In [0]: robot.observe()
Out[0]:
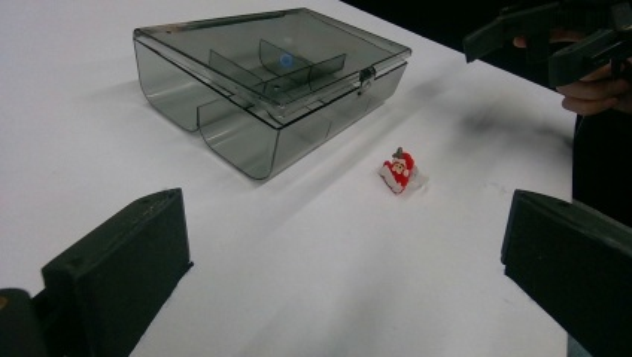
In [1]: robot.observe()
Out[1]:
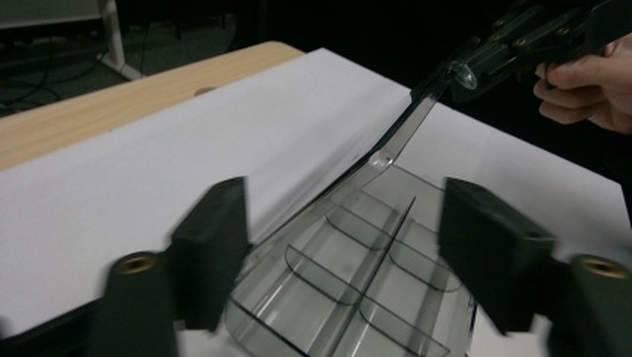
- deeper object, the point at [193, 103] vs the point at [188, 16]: point at [188, 16]
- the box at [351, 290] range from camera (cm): 20.9
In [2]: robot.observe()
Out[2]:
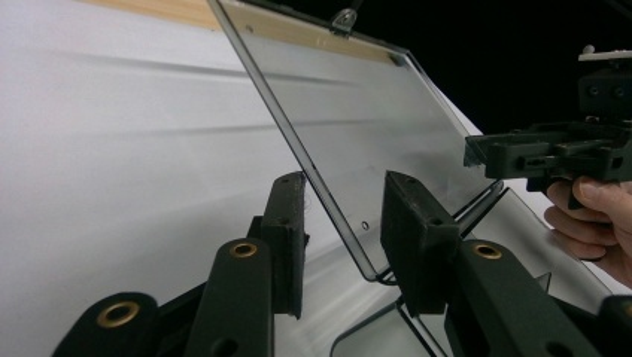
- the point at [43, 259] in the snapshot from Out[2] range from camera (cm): 9.1
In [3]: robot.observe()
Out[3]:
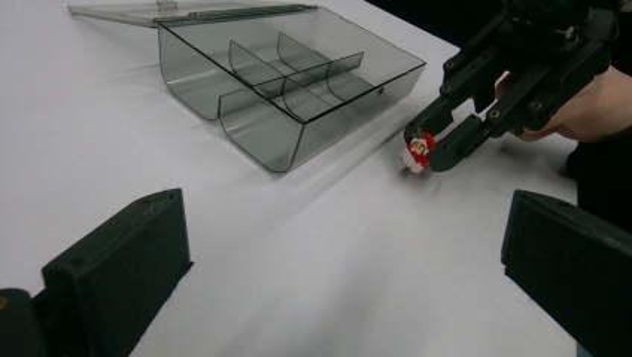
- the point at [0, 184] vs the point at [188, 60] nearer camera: point at [0, 184]
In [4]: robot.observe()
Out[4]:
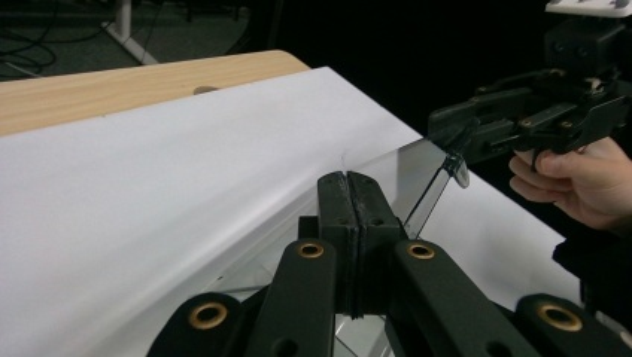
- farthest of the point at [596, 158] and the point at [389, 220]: point at [596, 158]
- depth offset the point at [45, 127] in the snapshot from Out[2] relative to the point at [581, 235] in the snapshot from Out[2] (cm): -9.8
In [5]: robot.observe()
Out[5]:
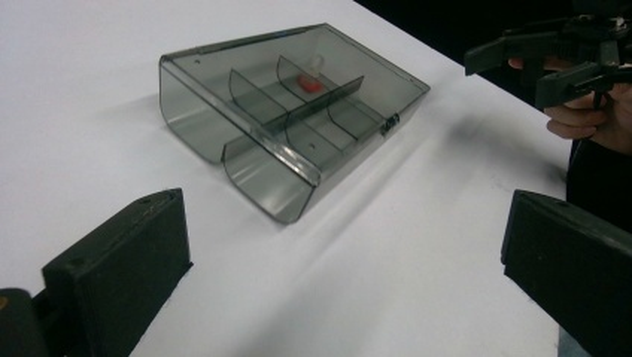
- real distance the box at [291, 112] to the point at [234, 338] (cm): 15.3
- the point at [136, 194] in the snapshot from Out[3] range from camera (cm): 16.3
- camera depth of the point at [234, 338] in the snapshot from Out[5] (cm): 14.9
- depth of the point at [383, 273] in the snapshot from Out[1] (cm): 25.1
